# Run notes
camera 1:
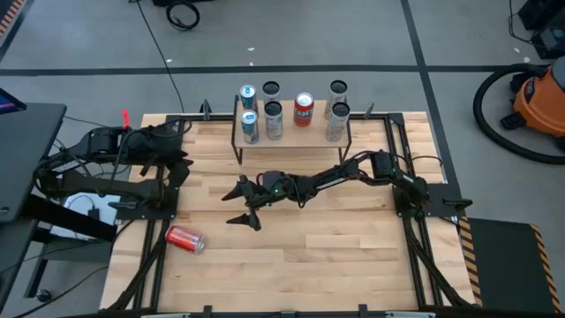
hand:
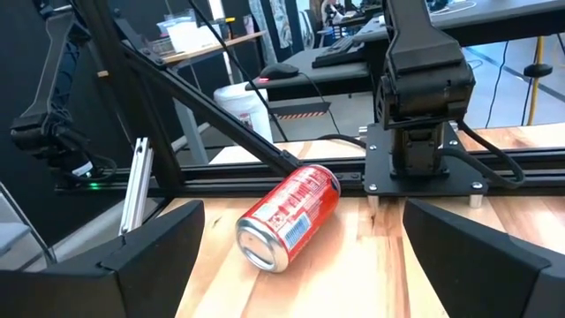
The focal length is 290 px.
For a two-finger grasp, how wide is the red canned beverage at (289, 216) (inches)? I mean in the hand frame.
2.4 inches.
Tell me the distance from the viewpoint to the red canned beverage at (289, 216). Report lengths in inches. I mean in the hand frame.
10.4 inches.
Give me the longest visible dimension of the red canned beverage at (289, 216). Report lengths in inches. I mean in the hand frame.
4.9 inches.
